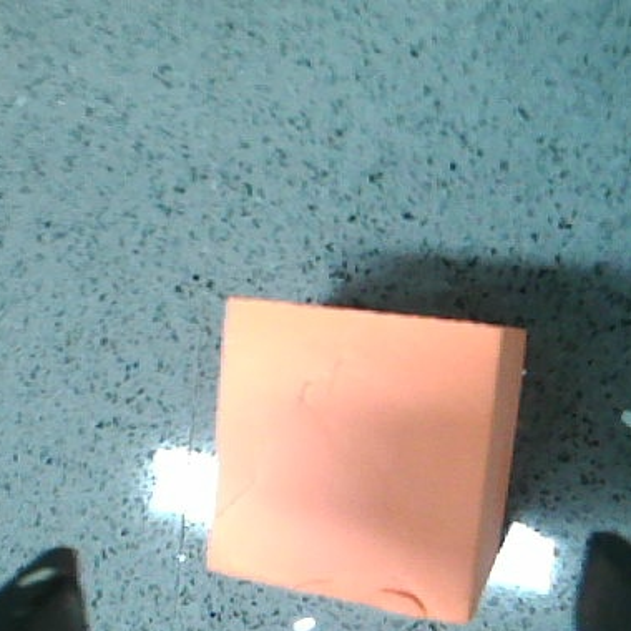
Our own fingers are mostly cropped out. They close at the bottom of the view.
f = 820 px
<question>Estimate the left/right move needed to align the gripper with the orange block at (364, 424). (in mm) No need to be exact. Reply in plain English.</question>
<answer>Just about 4 millimeters to the right.</answer>
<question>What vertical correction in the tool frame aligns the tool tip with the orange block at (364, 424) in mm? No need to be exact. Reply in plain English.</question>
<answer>That's 4 millimeters up, gripper frame.</answer>
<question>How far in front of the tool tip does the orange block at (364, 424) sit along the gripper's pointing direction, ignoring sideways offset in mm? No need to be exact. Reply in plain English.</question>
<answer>54 millimeters from the fingertips.</answer>
